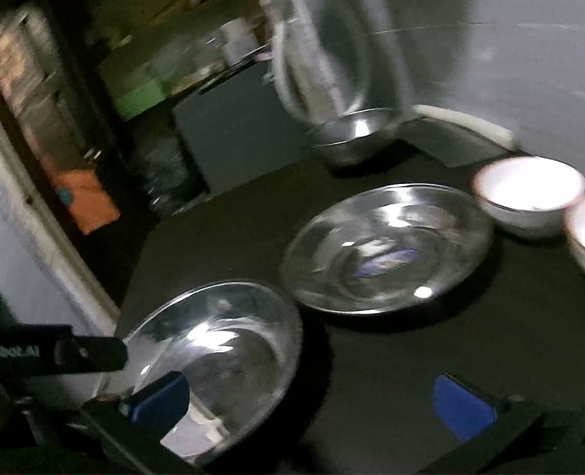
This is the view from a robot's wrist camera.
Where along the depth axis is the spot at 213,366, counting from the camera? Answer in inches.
10 in
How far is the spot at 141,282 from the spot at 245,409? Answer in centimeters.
28 cm
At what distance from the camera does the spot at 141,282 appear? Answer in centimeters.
44 cm
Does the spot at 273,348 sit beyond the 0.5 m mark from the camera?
Nope
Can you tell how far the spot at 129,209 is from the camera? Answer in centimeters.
160 cm
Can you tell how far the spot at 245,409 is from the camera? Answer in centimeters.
21 cm
